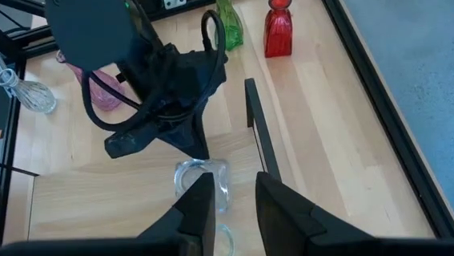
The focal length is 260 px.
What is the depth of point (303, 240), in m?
0.061
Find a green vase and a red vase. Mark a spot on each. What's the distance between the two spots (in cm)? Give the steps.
Green vase: at (228, 15), depth: about 51.0 cm
Red vase: at (279, 18), depth: about 44.7 cm
Offset across the image: about 8.9 cm
Depth offset = 51.0 - 44.7 = 6.3 cm
Straight-line distance = sqrt(offset across the image^2 + depth offset^2) = sqrt(8.9^2 + 6.3^2) = 10.9 cm
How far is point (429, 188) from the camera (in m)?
0.370
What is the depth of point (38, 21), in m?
0.672
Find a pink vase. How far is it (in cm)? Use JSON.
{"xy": [104, 99], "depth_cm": 51.8}
